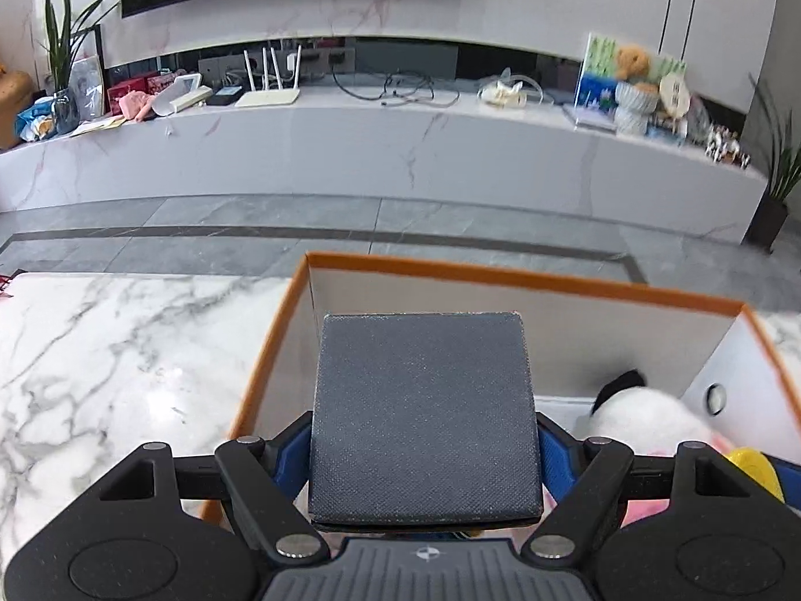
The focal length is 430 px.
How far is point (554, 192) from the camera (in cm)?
125.9
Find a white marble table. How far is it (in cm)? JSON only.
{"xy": [95, 348], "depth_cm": 30.4}
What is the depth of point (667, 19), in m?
1.002
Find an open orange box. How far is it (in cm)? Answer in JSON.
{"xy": [541, 276], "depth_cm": 22.7}
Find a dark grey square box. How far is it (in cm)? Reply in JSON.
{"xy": [423, 414], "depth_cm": 11.3}
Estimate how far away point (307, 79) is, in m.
1.234
